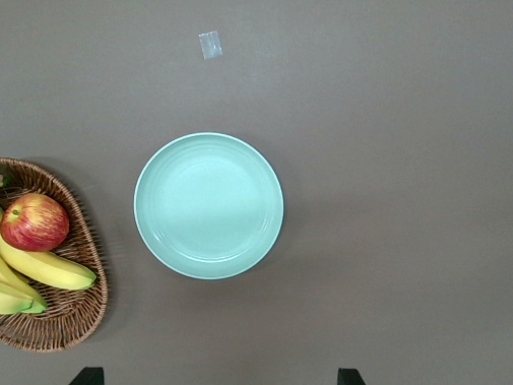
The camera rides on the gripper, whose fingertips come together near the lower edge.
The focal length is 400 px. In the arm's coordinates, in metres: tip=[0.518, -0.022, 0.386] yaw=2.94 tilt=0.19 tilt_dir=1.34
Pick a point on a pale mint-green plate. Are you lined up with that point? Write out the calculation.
Pale mint-green plate: at (208, 205)
Where the gripper would land: (240, 197)
Error right in the image ≈ -0.043 m
Error up in the image ≈ -0.012 m
Image right, in the arm's axes = (cos(yaw), sin(yaw)) = (cos(2.94), sin(2.94)) = (-0.980, 0.200)
Image up, in the arm's axes = (-sin(yaw), cos(yaw)) = (-0.200, -0.980)
Move = error right · image right + error up · image up = -0.043 · (-0.980, 0.200) + (-0.012) · (-0.200, -0.980) = (0.045, 0.003) m
Target = tip + move = (0.518, -0.022) + (0.045, 0.003) = (0.563, -0.019) m
Distance to move = √(0.045² + 0.003²) = 0.045 m
Lined up (within 0.02 m)? 0.045 ≥ 0.02, so no
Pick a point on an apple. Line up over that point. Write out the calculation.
Apple: at (35, 223)
Where the gripper would land: (240, 197)
Error right in the image ≈ -0.247 m
Error up in the image ≈ -0.014 m
Image right, in the arm's axes = (cos(yaw), sin(yaw)) = (cos(2.94), sin(2.94)) = (-0.980, 0.200)
Image up, in the arm's axes = (-sin(yaw), cos(yaw)) = (-0.200, -0.980)
Move = error right · image right + error up · image up = -0.247 · (-0.980, 0.200) + (-0.014) · (-0.200, -0.980) = (0.245, -0.036) m
Target = tip + move = (0.518, -0.022) + (0.245, -0.036) = (0.763, -0.058) m
Distance to move = √(0.245² + (-0.036)²) = 0.248 m
Lined up already (within 0.02 m)? 0.248 ≥ 0.02, so no
